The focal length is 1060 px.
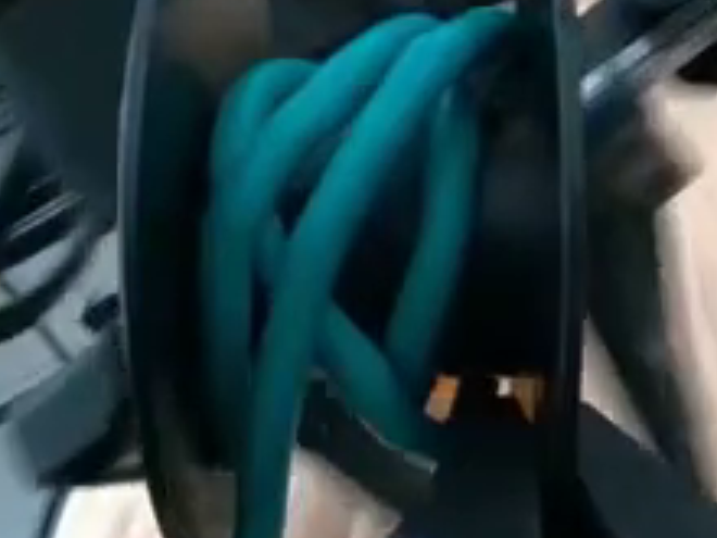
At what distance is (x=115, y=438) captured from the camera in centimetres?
20.4

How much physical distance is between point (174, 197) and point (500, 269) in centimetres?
3.4

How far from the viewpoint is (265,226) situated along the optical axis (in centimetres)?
11.0

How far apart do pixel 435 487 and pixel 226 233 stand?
4.0 cm

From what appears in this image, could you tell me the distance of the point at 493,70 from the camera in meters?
0.111

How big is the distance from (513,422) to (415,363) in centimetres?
1.8

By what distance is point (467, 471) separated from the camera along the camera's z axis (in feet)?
0.275

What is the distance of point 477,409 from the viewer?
0.099 m

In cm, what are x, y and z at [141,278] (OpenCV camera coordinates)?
(-2.0, 0.1, 10.1)

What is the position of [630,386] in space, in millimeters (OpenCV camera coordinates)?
(47, 20, 179)

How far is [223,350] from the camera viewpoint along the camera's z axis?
0.110 m

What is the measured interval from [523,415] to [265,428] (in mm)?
28

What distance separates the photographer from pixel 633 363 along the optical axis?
17.9 cm

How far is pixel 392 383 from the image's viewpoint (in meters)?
0.110

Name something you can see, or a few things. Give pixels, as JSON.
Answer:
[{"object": "teal cord", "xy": [347, 213]}]
